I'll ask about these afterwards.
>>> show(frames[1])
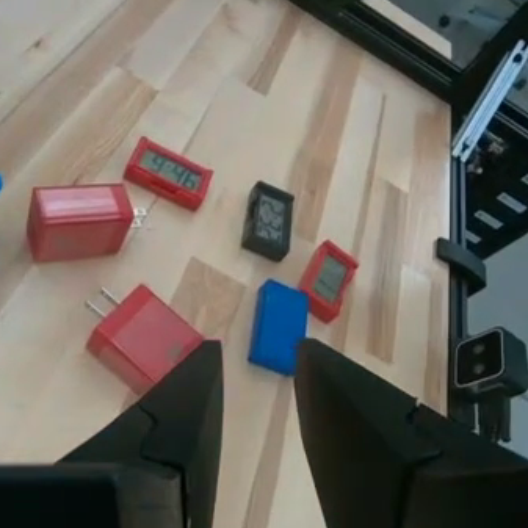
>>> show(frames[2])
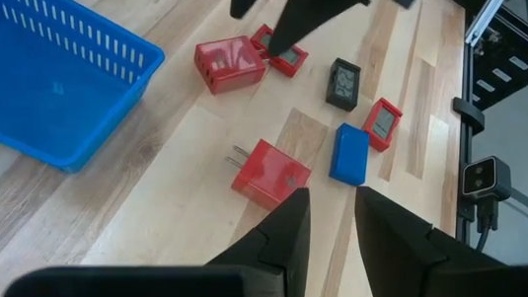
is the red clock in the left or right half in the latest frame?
Right.
